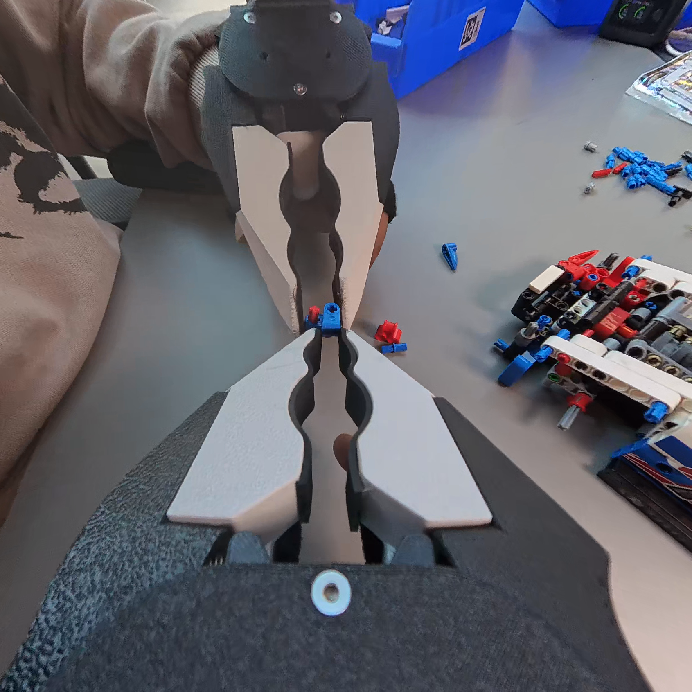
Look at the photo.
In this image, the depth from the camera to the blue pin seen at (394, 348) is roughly 20.2 cm.
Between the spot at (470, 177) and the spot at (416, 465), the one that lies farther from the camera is the spot at (470, 177).
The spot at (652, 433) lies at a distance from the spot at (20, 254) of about 34.3 cm.
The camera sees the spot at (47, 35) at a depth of 23.8 cm.
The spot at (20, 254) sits 18.7 cm from the camera.
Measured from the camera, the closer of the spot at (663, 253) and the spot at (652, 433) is the spot at (652, 433).
